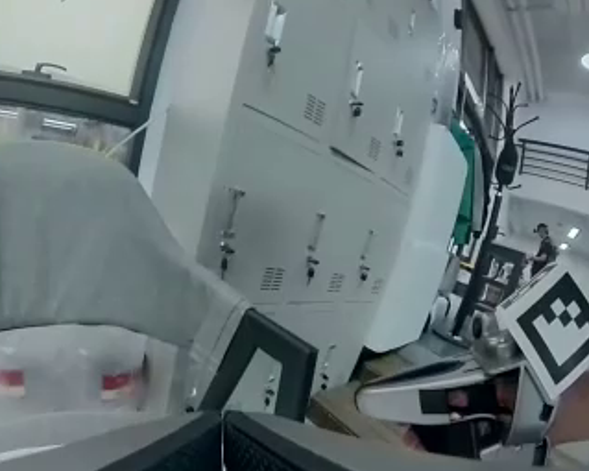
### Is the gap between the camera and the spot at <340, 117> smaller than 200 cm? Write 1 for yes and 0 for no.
1

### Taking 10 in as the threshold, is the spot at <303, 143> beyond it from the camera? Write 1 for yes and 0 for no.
1

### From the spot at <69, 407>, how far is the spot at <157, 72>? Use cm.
132.3 cm

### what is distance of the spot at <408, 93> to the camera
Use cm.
106.1 cm

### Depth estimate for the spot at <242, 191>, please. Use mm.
631 mm

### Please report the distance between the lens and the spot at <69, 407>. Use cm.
53.8 cm

